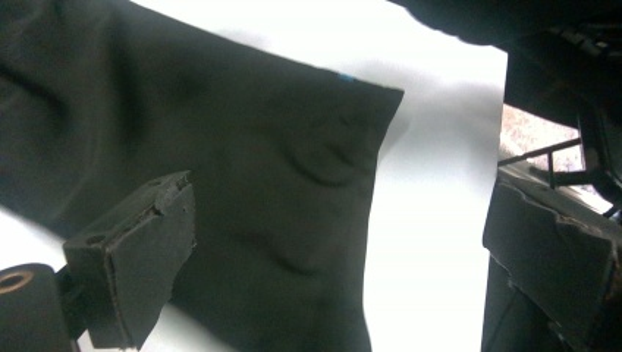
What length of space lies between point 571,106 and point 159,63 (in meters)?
1.231

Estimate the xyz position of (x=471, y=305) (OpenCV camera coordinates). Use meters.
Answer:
(0.091, 0.074, 0.180)

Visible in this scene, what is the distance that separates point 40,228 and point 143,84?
11.3 cm

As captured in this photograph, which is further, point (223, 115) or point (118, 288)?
point (223, 115)

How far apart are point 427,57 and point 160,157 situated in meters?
0.270

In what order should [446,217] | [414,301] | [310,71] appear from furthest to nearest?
[310,71], [446,217], [414,301]

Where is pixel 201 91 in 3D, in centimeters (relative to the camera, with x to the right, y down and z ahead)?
(-7.9, -6.1, 22.8)

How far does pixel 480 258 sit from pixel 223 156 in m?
0.173

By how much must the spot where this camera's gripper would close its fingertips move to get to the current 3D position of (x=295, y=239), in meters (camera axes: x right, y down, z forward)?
(-0.018, 0.027, 0.057)

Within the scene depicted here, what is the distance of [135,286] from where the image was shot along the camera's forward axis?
2.53 inches

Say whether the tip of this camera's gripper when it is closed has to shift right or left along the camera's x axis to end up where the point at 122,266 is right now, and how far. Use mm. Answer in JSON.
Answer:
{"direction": "left", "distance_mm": 45}

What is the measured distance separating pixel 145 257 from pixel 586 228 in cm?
9.1

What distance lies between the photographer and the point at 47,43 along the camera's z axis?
0.226m

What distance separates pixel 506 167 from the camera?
1058 millimetres

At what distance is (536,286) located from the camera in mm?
72

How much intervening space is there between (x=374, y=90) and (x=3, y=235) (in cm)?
25.4

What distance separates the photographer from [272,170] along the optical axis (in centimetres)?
19.8

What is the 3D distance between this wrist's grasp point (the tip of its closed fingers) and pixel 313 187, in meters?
0.083

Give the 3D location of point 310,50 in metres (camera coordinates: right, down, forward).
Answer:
(-0.001, -0.114, 0.288)

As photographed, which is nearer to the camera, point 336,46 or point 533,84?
point 336,46

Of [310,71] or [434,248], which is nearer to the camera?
[434,248]

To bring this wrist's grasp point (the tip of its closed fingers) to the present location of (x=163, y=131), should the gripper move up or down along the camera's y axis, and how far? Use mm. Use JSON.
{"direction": "up", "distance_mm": 36}

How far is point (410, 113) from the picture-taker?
266 mm

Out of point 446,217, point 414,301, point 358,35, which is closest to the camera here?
point 414,301

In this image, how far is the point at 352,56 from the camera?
11.67 inches

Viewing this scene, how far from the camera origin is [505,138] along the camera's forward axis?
3.843 feet

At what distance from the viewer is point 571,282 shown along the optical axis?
0.211ft
